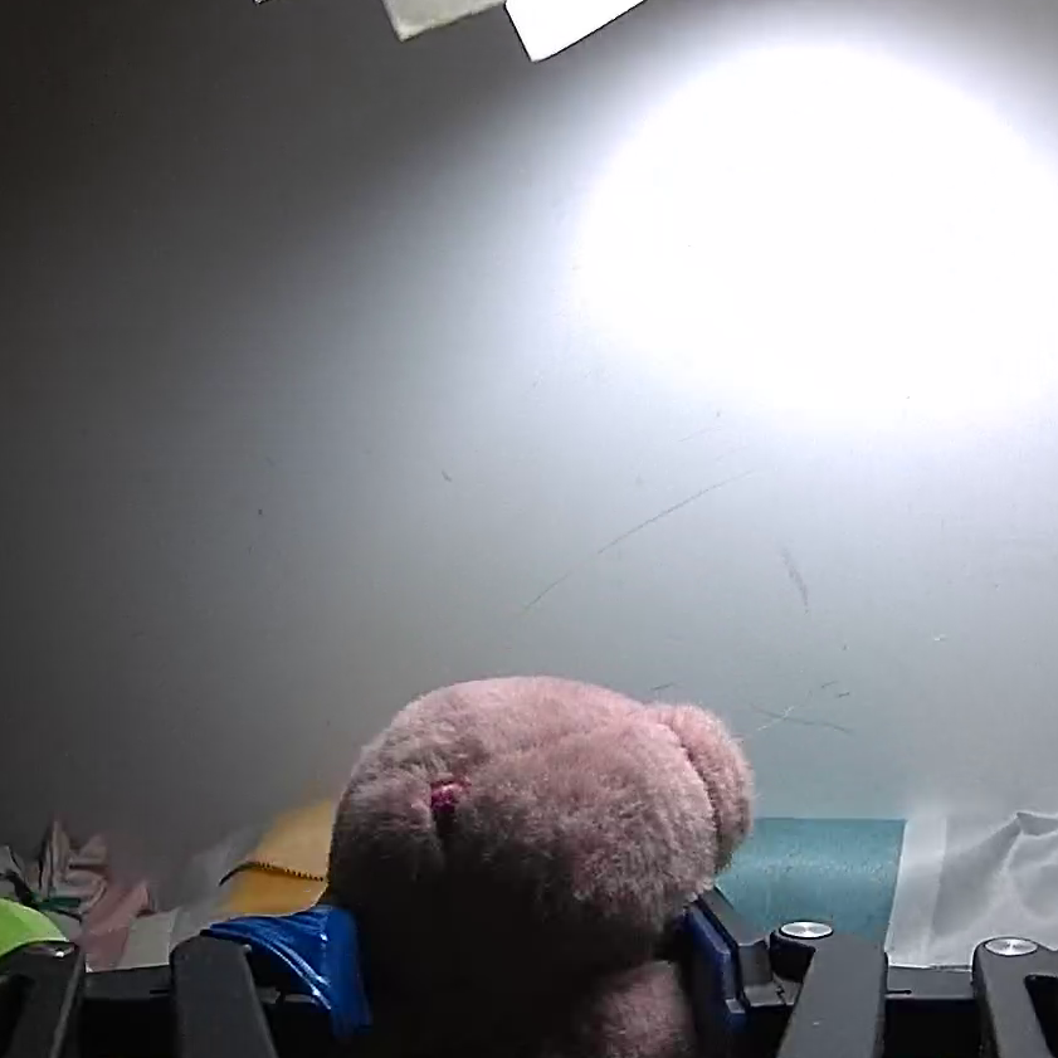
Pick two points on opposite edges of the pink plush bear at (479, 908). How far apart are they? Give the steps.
Physical span ~ 4.7 cm
Edge pixels: (336, 901), (679, 918)
Span in the image = sqrt((679 - 336)**2 + (918 - 901)**2) = 343 px
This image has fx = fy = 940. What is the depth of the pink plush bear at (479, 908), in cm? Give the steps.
Depth = focal length * physical span / span in the image = 940 * 4.7 / 343 = 12.9 cm
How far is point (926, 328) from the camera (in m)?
0.442
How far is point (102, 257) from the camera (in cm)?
55.9
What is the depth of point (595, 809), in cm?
12.0
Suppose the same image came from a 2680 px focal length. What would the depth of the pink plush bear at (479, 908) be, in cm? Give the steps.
Depth = focal length * physical span / span in the image = 2680 * 4.7 / 343 = 36.7 cm
